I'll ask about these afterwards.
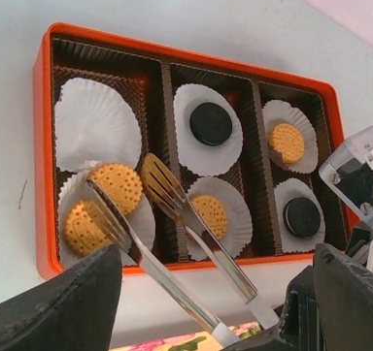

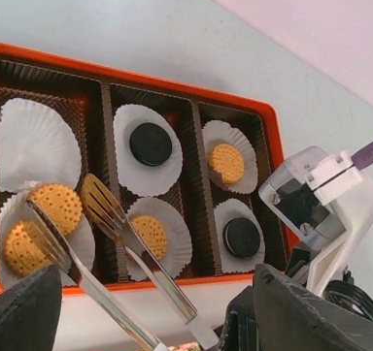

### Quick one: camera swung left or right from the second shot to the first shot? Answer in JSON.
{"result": "left"}

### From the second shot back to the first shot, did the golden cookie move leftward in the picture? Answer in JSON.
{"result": "no"}

